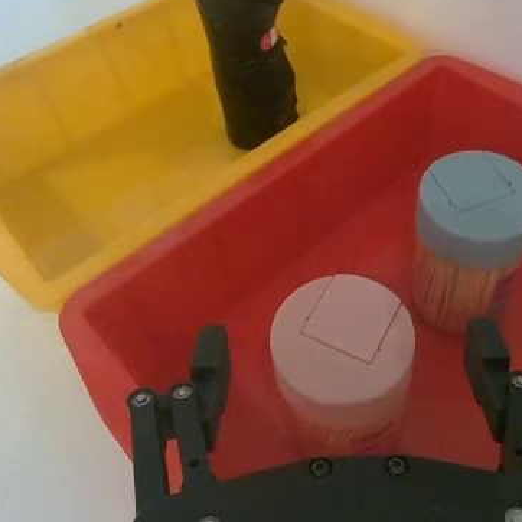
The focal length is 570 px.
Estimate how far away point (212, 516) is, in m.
0.101
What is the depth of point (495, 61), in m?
0.329
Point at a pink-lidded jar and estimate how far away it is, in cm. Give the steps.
Pixel: (341, 339)
Edge pixels: (274, 364), (411, 364)
Apparent span = 411 − 274 = 137 px
Actual span ≈ 4.4 cm
Depth = focal length × actual span / apparent span = 570 × 4.4 / 137 = 18.3 cm
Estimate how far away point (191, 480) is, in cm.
11.9
